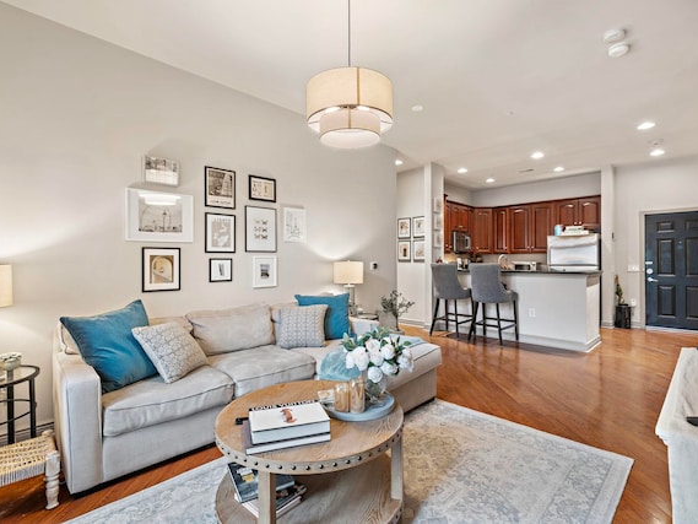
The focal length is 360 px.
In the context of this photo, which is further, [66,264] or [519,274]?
[519,274]

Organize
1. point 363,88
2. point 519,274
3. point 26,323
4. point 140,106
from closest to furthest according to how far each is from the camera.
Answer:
point 363,88 → point 26,323 → point 140,106 → point 519,274

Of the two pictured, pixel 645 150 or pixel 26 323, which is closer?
pixel 26 323

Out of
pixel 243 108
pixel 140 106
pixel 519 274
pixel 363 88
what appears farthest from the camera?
pixel 519 274

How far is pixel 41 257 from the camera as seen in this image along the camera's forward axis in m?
2.50

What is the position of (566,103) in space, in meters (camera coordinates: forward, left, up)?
(3.80, -2.28, 1.66)

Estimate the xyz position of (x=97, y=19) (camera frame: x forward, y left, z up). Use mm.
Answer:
(2524, 1748, 1688)

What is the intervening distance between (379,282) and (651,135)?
4.02m

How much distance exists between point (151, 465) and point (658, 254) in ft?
24.9

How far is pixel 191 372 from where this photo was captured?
7.90 feet

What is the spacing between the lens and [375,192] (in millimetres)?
4992

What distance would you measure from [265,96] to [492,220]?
591 cm

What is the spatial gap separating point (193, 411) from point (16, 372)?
42.9 inches

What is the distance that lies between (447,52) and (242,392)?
9.72ft

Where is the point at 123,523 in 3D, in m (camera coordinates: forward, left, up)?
(1.69, 1.05, -1.21)

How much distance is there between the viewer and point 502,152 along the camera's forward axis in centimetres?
553

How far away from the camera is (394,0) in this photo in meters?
2.30

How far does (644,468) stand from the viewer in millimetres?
2107

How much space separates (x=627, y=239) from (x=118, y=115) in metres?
7.52

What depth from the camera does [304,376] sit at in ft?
8.84

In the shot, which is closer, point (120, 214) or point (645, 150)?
point (120, 214)

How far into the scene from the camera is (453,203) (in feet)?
24.2

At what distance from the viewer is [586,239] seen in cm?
640
